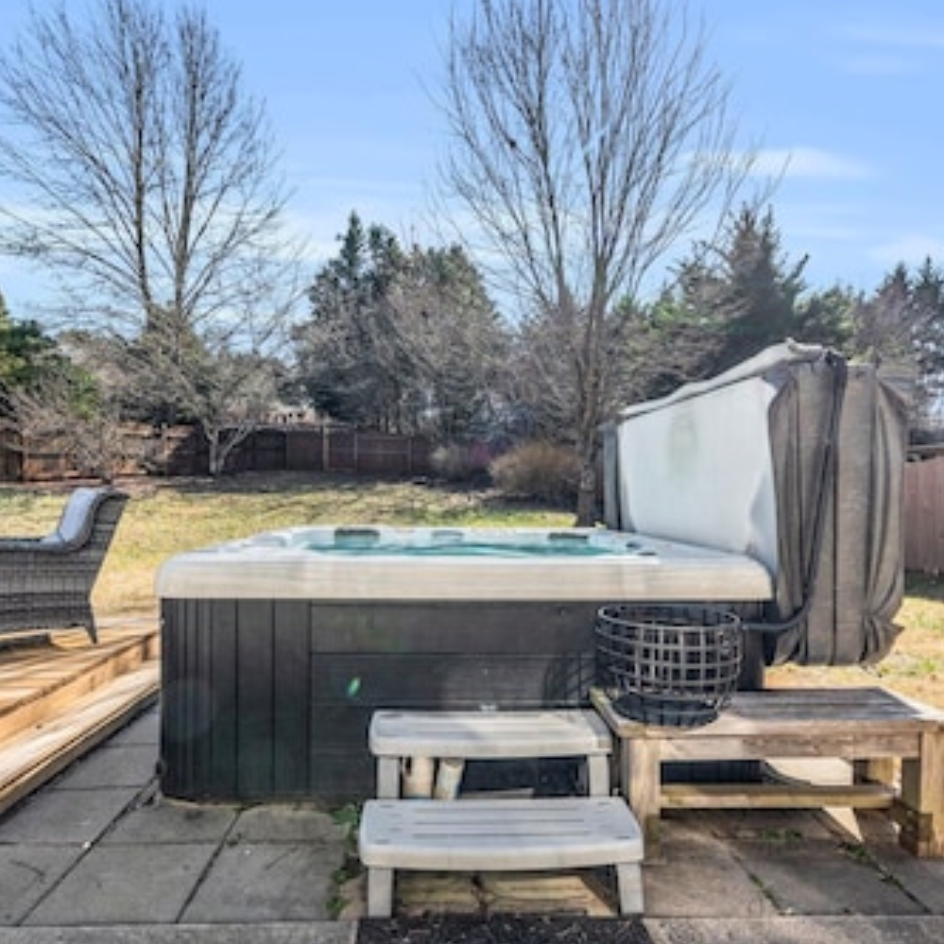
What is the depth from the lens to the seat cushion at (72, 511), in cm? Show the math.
Edge pixels: (45, 539), (106, 488)
True size across the line of sight ≈ 43.1 cm
Apparent size = √((106 - 45)² + (539 - 488)²) = 80 px
Focal length ≈ 790 px
Distance = focal length · true size / apparent size = 790 · 43.1 / 80 = 425.6 cm
